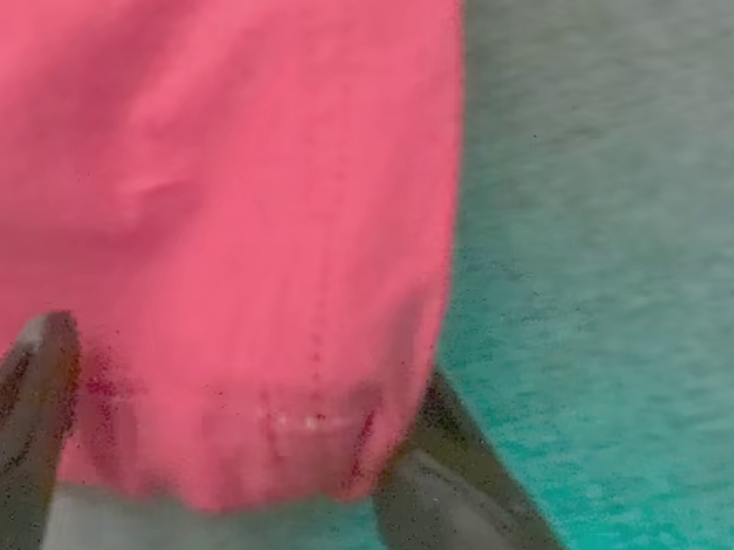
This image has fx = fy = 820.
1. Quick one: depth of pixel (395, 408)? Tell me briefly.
It's 0.088 m away.
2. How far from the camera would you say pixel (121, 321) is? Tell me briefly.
0.104 m or so.
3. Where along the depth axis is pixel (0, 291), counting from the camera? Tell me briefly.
0.107 m from the camera.
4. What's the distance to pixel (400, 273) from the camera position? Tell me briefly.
0.091 m or so.
